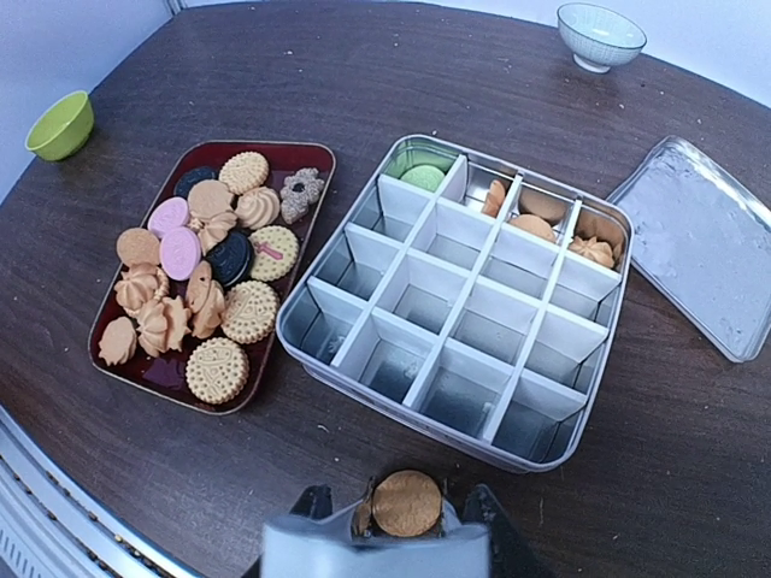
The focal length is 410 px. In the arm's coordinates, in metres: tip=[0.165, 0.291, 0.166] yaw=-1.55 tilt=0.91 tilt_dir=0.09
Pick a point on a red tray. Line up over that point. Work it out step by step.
Red tray: pixel (159, 376)
Spot straight below the gripper: (419, 494)
Offset right in the image ≈ -0.194 m
Offset up in the image ≈ 0.074 m
Image right, in the arm's axes = (cos(yaw), sin(yaw)) = (cos(-1.55), sin(-1.55)) = (0.021, -1.000)
Image up, in the arm's axes = (-sin(yaw), cos(yaw)) = (1.000, 0.021)
Move = offset right × image right + offset up × image up = -0.194 × (0.021, -1.000) + 0.074 × (1.000, 0.021) = (0.070, 0.196) m
New position = tip + move = (0.165, 0.291) + (0.070, 0.196) = (0.235, 0.487) m
Length of the move = √(0.070² + 0.196²) = 0.208 m
Lined up already (within 0.02 m)? 0.208 ≥ 0.02, so no
